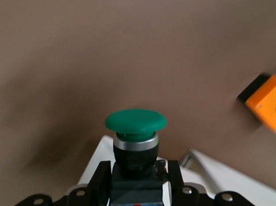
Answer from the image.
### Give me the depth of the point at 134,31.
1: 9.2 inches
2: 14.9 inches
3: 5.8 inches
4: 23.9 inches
2

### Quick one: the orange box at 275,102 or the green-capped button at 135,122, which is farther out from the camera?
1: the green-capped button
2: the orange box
2

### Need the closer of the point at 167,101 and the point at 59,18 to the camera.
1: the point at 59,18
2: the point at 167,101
1

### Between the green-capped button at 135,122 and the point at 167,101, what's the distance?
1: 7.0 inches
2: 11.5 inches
2

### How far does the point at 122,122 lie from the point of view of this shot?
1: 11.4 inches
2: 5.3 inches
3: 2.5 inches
2

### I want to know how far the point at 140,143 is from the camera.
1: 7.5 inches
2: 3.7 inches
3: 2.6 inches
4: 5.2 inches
4

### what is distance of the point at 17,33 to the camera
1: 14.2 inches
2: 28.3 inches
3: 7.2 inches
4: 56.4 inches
1

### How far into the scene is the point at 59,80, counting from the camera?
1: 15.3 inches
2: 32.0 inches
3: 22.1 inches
1

